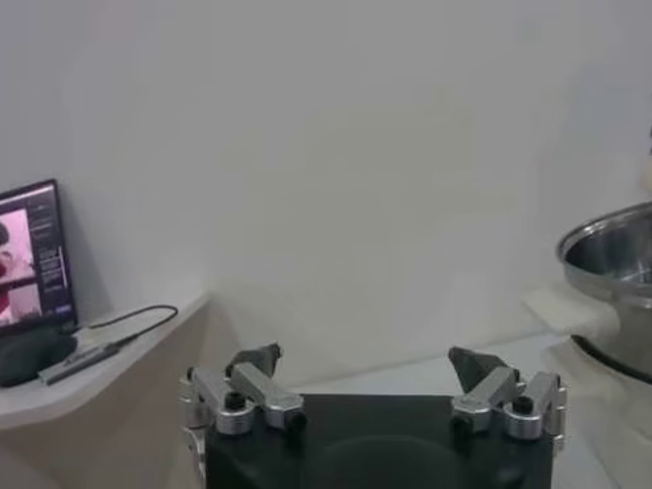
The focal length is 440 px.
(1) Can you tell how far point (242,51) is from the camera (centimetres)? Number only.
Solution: 69.1
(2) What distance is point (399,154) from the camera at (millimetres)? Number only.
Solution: 677
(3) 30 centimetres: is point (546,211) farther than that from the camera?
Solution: Yes.
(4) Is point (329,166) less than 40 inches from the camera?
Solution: Yes.
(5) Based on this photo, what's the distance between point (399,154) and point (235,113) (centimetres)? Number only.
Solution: 26.9
